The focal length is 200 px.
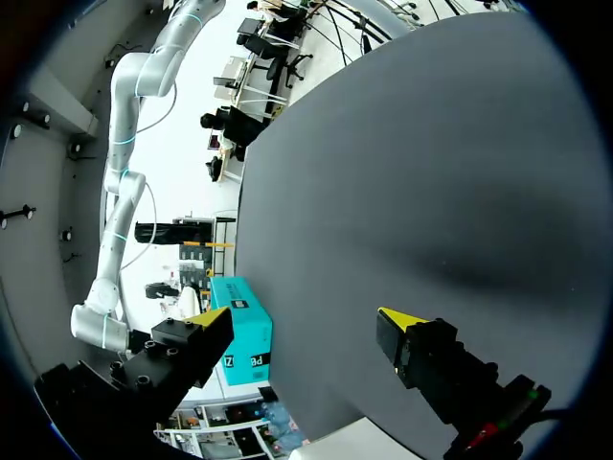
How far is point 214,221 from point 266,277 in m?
2.367

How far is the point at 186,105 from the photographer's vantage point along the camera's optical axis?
8.058 ft

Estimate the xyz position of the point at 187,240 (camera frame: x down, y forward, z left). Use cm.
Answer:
(6.2, 230.6, 151.4)

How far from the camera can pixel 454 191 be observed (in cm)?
17.6

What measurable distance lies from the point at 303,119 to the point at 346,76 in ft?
0.607

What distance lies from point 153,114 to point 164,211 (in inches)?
67.69

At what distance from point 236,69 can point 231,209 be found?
2.724 metres

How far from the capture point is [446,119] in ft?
0.566

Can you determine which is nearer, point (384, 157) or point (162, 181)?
point (384, 157)

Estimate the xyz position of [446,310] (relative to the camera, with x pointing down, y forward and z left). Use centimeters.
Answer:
(8.4, 17.3, -15.9)

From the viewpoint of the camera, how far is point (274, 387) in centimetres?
56.7

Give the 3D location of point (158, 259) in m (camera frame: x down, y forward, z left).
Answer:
(0.397, 2.702, 2.415)

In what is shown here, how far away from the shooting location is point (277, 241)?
22.71 inches

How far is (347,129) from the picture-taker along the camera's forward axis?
0.339 meters

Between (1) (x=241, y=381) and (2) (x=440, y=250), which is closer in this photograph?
(2) (x=440, y=250)

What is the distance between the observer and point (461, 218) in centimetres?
16.9

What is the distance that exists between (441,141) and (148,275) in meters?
3.808

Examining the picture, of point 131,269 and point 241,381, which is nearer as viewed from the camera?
point 241,381

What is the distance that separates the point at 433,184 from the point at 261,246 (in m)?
0.590

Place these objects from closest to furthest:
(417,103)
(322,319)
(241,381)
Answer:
1. (417,103)
2. (322,319)
3. (241,381)

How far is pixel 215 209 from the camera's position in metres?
3.007

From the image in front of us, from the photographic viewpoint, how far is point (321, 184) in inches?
15.84

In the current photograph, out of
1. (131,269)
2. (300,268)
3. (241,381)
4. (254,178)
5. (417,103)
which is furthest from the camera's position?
(131,269)
